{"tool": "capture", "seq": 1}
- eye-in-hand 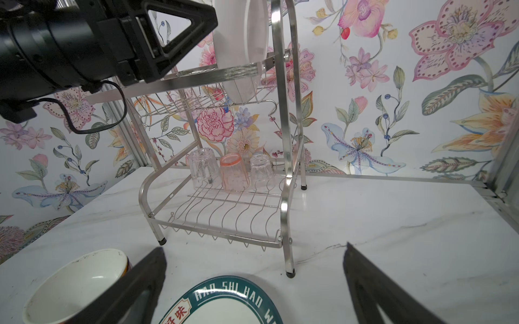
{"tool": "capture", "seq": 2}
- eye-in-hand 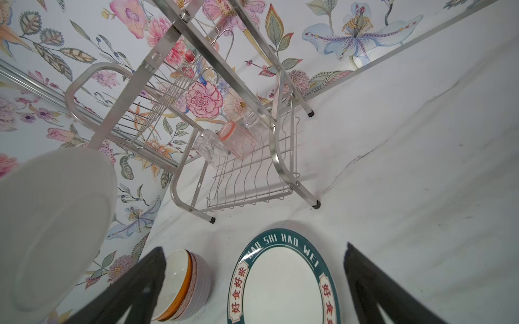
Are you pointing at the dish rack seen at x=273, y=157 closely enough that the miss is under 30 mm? No.
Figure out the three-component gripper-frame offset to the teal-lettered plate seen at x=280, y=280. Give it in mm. right by 49; down by 228; forward by 120
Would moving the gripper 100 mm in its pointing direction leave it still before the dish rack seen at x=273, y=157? Yes.
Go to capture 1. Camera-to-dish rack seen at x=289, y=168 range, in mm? 307
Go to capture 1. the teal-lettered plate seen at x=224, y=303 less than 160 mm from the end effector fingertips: No.
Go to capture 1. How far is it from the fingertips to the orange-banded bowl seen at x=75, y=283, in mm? 396
